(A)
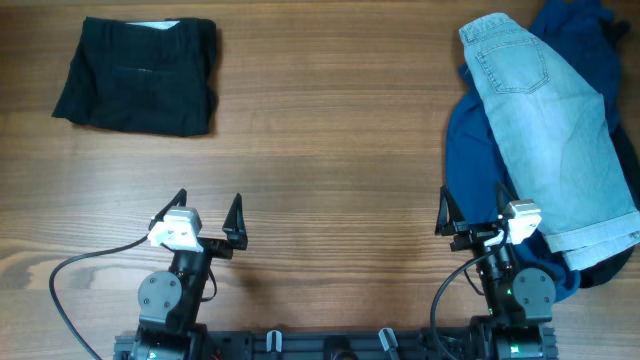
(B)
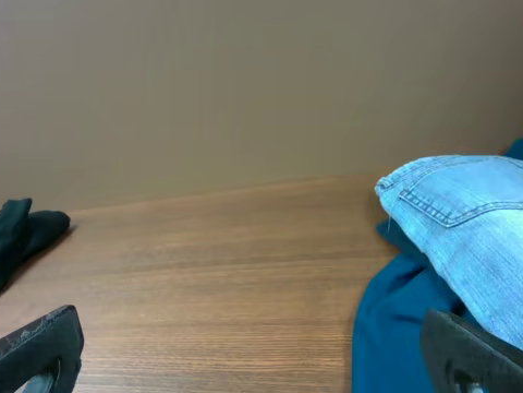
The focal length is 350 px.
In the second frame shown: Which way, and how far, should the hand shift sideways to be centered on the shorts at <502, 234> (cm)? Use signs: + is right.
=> 19.4
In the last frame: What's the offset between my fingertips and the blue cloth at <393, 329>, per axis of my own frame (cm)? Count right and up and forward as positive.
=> (10.7, -14.3, 14.1)
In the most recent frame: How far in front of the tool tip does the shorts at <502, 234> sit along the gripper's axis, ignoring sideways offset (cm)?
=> 17.3
